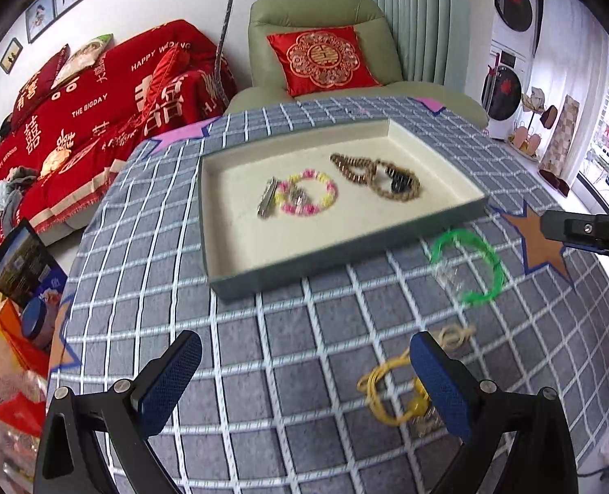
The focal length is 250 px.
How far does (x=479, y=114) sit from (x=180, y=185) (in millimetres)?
992

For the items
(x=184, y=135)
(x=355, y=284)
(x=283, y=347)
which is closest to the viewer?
(x=283, y=347)

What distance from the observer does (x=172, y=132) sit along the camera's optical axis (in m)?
0.473

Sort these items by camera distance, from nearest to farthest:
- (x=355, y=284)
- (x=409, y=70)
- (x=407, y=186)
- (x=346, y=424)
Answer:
(x=346, y=424), (x=355, y=284), (x=407, y=186), (x=409, y=70)

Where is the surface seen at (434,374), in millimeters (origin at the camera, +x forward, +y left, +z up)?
(77, -49, -47)

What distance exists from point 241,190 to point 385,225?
0.166 m

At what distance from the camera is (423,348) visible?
8.9 centimetres

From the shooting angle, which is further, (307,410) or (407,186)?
(407,186)

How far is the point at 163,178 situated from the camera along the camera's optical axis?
33.6 centimetres

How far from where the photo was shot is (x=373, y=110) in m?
0.447

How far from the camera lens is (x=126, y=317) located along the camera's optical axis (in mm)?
188

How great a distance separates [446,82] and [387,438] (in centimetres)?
133.5

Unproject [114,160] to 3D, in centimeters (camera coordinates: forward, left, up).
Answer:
(76.6, 77.2, 36.5)

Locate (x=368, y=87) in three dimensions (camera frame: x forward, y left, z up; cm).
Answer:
(90.1, -27.2, 69.1)

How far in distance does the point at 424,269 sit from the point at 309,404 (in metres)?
0.145

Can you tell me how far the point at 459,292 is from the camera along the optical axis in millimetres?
184

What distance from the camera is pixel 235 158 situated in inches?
12.42

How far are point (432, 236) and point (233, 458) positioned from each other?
25.1cm

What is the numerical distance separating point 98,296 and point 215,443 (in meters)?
0.201

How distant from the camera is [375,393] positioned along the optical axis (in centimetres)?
13.9

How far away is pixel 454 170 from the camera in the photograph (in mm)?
257

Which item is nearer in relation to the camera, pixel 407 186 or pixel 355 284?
pixel 355 284

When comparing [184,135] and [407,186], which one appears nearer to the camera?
[407,186]
